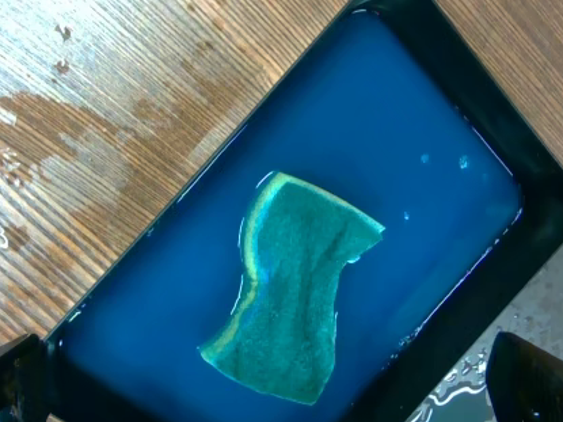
By how much, and which way, is the green sponge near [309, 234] off to the side of the gripper? Round it. Spell it out.
right by two centimetres

how far away is the green sponge from the camera in this shot
Round it. Spell it out.
twenty-three centimetres

